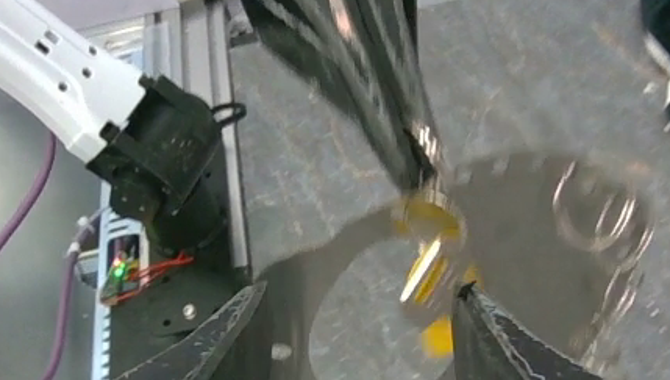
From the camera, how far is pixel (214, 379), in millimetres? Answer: Around 93 mm.
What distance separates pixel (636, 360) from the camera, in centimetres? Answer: Around 45.8 cm.
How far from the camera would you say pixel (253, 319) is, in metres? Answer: Around 0.125 m.
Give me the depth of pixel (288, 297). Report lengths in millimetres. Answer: Around 534 mm.
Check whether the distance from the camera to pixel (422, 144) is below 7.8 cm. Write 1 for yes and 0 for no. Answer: 0
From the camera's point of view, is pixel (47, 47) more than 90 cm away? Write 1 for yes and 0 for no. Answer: 0
